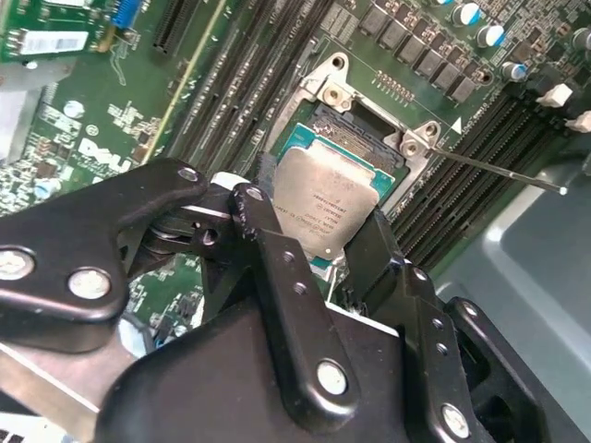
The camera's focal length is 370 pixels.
Of pixel 104,350 and pixel 470,77, the shallower in depth is pixel 104,350.
Along the depth axis, the cpu located at 331,197 lies beyond pixel 235,313 by 7.1 cm.
From the camera's viewpoint, the closer of pixel 286,18 and pixel 269,284 is pixel 269,284.
Measured point to point, pixel 286,18 and the cpu located at 331,197 are 8.1 cm apart.
In this image, the depth of pixel 100,353 is roughly 5.9 cm.
